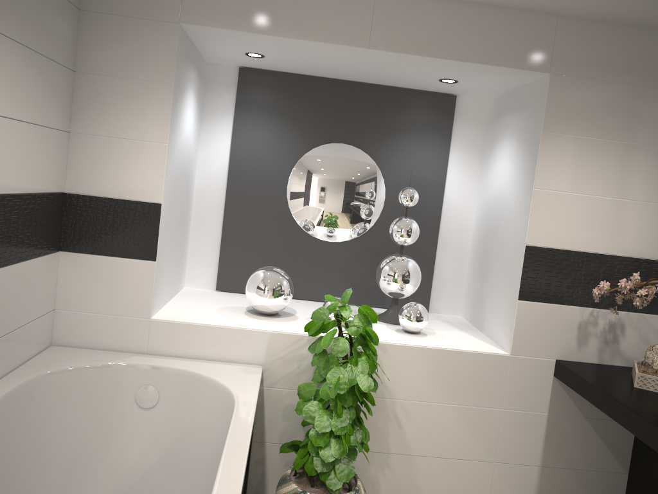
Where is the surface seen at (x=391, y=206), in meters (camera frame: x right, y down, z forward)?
(0.40, -0.14, 3.59)

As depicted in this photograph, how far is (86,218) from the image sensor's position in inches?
106

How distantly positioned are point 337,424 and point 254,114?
1.94 meters

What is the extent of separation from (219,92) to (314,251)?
1143 mm

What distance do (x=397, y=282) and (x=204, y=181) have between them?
1.34m

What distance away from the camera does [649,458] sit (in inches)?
110

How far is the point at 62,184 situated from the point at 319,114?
5.12 feet

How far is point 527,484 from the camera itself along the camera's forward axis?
2.92 m

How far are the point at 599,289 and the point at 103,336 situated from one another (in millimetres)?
2387

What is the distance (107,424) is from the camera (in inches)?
101

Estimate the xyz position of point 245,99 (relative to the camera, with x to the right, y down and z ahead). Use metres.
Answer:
(-0.51, -0.79, 3.49)

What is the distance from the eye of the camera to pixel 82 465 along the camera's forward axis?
249cm

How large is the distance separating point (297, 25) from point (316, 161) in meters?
1.00

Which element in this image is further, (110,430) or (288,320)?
(288,320)

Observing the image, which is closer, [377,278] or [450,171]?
[377,278]

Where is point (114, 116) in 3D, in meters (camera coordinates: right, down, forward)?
(-1.00, -0.52, 2.66)

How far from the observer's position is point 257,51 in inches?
119

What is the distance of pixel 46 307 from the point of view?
8.57 ft

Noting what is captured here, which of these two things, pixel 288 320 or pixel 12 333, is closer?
pixel 12 333

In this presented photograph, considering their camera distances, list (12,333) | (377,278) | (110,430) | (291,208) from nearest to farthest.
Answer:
(12,333) → (110,430) → (377,278) → (291,208)

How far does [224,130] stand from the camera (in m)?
3.52

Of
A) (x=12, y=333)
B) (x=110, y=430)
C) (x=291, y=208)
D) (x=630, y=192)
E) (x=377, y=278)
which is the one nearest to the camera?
(x=12, y=333)

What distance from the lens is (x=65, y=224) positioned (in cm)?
268
